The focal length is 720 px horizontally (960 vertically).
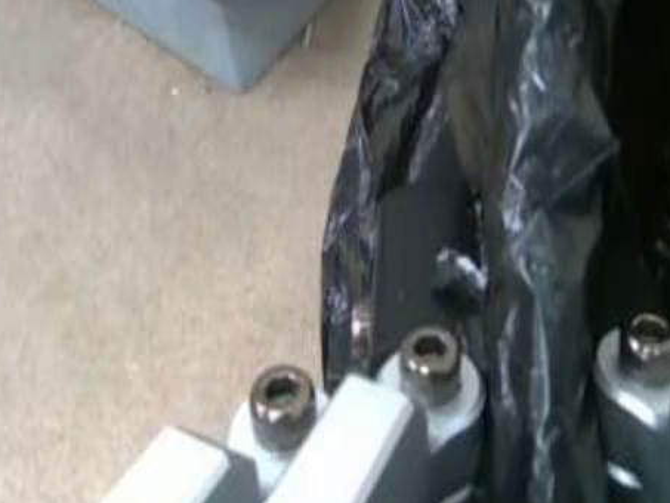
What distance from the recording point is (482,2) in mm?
127

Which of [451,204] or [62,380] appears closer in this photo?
[451,204]

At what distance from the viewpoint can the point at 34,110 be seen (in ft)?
2.28

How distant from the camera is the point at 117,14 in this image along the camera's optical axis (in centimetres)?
72.4

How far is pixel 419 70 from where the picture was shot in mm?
170

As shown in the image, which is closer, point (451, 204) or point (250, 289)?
point (451, 204)

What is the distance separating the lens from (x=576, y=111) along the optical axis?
10.0cm

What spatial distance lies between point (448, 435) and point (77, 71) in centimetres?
68.7

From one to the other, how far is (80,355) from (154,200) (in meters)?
0.12

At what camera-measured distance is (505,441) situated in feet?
0.32

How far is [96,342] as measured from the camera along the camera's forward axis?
57.1cm

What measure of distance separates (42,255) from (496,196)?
1.888 ft

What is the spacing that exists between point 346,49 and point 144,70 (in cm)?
19.4

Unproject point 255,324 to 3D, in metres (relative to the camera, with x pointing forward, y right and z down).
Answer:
(0.558, -0.059, 0.041)

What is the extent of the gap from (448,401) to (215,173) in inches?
21.64

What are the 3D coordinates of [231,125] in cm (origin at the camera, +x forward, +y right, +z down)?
(65.3, -9.1, -8.5)

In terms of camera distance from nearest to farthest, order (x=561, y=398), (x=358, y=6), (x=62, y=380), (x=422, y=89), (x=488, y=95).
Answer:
(x=561, y=398) → (x=488, y=95) → (x=422, y=89) → (x=62, y=380) → (x=358, y=6)

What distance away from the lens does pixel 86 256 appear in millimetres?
609

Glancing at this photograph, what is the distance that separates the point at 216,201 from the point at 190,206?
0.02 m

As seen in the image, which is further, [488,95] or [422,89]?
[422,89]

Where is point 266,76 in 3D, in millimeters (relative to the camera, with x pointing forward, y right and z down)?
(674, -62, -123)

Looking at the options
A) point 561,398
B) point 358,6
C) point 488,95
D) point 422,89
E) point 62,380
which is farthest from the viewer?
point 358,6

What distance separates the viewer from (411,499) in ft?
0.29
